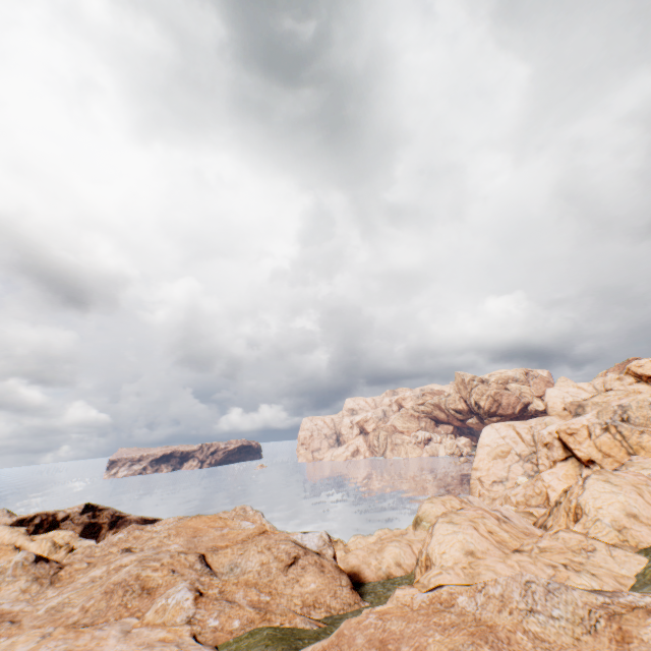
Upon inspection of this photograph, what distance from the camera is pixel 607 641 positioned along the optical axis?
45.3 ft

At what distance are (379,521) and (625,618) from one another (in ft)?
233

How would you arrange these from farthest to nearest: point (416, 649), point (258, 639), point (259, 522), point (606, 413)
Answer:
point (606, 413) → point (259, 522) → point (258, 639) → point (416, 649)

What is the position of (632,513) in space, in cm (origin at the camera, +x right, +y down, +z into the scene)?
(2694, 1649, 2859)

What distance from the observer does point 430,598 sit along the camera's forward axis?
1828 cm

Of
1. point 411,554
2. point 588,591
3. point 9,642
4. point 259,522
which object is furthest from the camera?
point 259,522

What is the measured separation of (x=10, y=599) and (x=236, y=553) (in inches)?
785

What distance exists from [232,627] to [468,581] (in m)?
16.3

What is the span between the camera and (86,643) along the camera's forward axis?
66.1 ft

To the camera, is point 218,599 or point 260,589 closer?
point 218,599

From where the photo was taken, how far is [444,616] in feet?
54.7

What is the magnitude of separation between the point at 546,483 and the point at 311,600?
6302cm

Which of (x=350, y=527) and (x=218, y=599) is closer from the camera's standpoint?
(x=218, y=599)

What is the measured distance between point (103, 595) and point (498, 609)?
2893 centimetres

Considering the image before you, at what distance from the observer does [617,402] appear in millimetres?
65875

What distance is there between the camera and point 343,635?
16.9m

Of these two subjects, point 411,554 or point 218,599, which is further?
point 411,554

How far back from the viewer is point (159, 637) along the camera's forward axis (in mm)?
20625

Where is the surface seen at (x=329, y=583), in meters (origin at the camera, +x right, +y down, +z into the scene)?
(0.31, 22.58, 28.50)

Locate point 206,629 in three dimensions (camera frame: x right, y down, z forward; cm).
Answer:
(-799, 2046, 2194)

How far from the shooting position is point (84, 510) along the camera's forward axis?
72812 mm

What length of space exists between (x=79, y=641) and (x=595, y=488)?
4358 cm

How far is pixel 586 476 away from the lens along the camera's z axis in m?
34.5
